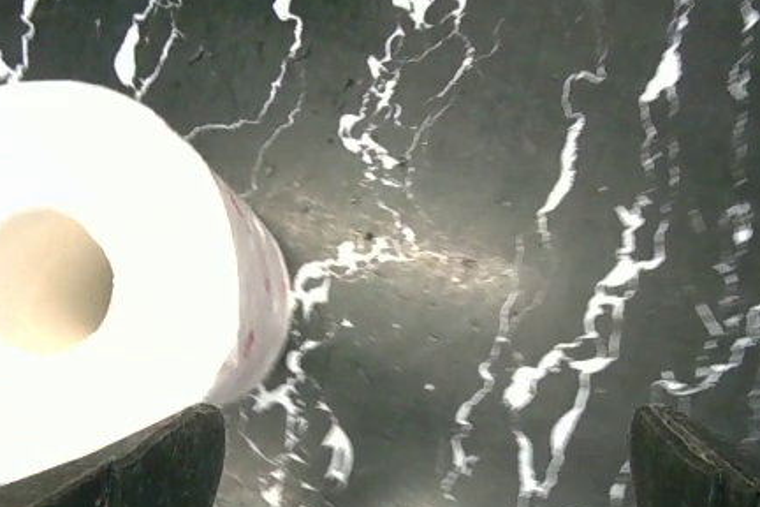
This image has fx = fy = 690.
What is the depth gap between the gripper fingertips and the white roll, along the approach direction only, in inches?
2.8
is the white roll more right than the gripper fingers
no
